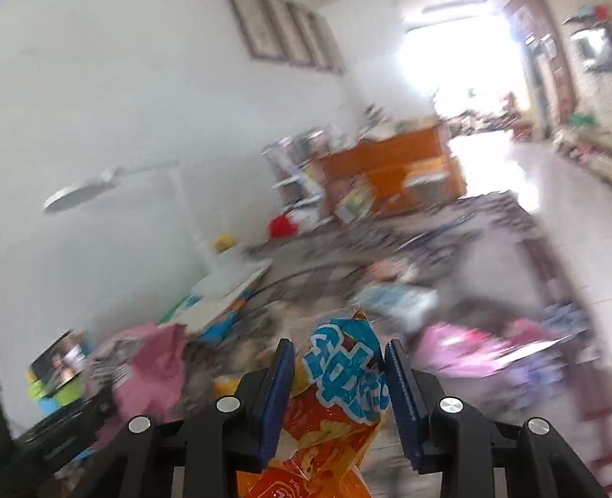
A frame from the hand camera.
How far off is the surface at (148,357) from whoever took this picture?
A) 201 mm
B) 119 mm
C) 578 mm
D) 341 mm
A

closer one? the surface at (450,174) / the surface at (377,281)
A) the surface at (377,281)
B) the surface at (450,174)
A

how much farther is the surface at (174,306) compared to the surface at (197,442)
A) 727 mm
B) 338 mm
A

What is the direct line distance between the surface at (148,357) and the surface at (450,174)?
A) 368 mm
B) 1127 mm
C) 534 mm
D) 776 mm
D

